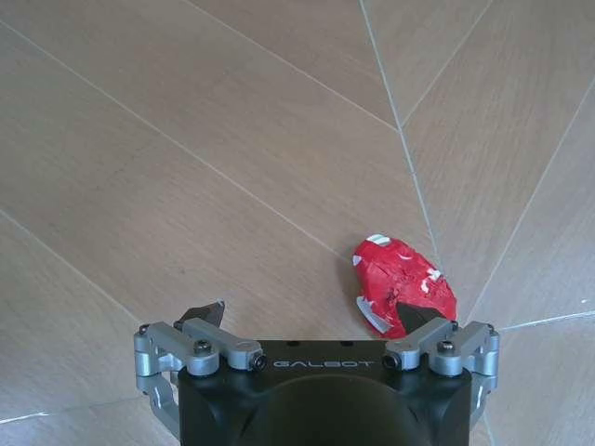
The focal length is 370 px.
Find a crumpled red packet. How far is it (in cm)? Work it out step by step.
Position in the image: (403, 282)
Opposite edges: (359, 295), (438, 270)
Size in the image = √((438 - 359)² + (295 - 270)²) = 83 px
Actual size ≈ 6.5 cm
Depth = focal length · actual size / size in the image = 370 · 6.5 / 83 = 29.0 cm
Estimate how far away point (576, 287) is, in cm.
32.3
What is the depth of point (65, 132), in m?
0.340
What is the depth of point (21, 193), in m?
0.318
